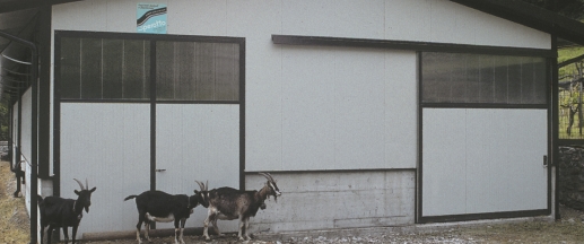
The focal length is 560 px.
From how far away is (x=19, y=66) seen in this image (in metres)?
11.6

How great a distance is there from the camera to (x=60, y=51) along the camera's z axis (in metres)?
7.46

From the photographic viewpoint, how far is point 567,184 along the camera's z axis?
11.2 metres

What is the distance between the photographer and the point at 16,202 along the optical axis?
12.1 meters

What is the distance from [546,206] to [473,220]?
153 cm

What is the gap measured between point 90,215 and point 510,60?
7200 mm

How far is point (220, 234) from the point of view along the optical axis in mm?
8101

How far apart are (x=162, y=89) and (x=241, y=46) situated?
1.32 m

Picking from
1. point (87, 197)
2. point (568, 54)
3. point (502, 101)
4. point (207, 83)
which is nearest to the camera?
point (87, 197)

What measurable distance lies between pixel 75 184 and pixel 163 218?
4.31 ft

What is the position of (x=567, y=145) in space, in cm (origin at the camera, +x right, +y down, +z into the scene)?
(547, 46, 1122)

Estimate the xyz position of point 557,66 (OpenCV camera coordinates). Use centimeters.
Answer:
(474, -100, 1007)

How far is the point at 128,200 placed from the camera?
25.4 feet

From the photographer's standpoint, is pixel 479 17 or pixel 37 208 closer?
pixel 37 208

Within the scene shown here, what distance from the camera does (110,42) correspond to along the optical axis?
7.70 meters

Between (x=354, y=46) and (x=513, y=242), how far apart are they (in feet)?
12.3

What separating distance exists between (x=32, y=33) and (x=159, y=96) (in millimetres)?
2791

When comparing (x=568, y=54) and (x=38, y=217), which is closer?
(x=38, y=217)

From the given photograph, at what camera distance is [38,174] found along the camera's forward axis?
292 inches

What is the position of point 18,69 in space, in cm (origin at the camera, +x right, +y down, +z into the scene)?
(-595, -114, 1210)

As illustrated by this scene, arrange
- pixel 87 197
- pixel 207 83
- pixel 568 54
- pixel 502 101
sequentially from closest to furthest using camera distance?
pixel 87 197, pixel 207 83, pixel 502 101, pixel 568 54

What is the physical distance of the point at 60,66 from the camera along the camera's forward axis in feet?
24.5

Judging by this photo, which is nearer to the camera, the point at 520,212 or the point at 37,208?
the point at 37,208
